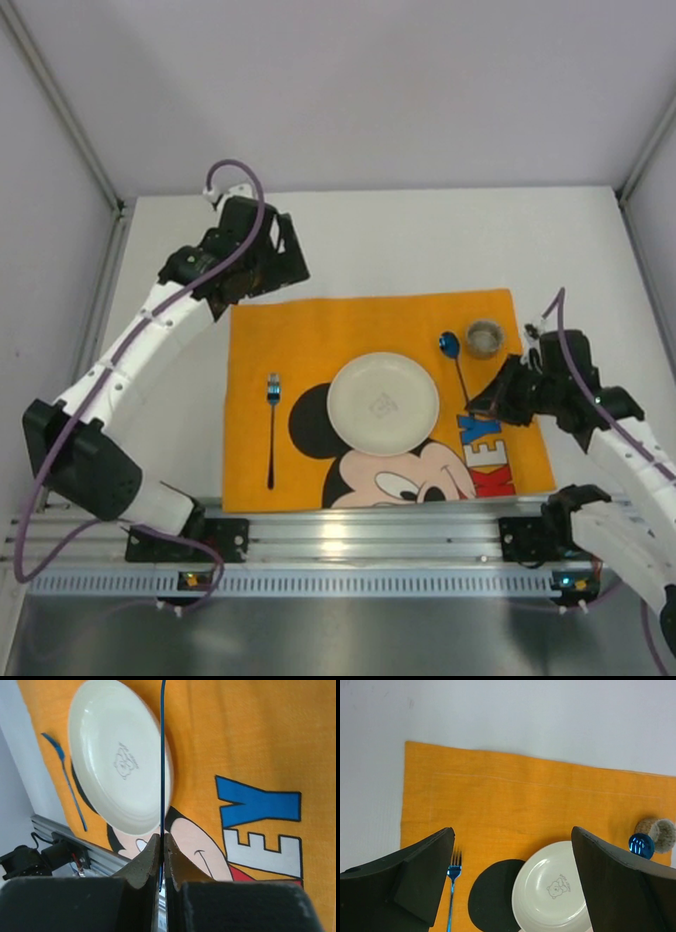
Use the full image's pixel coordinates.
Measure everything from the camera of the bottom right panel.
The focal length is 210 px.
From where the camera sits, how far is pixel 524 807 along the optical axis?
37.4 centimetres

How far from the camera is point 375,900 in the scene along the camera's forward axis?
66 mm

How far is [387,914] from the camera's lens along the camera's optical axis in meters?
0.073

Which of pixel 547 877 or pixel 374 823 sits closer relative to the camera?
pixel 374 823

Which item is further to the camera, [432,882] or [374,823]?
[374,823]

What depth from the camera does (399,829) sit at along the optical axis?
1.087 ft

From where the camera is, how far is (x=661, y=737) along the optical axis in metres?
0.435

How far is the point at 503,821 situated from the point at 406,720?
228 millimetres

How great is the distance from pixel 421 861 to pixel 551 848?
300 millimetres

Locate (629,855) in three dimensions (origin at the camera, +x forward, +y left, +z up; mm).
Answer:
(92, -54, -22)

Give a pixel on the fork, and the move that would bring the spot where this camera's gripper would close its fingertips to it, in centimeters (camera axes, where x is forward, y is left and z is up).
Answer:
[452,889], offset (20.4, 10.3, -12.5)

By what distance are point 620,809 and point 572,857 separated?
143 mm

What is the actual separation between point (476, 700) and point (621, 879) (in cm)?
35.1

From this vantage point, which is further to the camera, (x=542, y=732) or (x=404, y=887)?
(x=542, y=732)

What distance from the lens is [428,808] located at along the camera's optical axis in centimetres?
33.7

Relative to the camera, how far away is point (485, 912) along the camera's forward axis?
0.372m

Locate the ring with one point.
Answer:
(660,832)

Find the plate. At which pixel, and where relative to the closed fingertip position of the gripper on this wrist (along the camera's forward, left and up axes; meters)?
(553, 889), offset (0.248, -0.082, -0.143)

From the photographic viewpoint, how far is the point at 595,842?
109mm

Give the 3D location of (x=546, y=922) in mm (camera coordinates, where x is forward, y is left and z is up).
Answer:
(397, -70, -227)
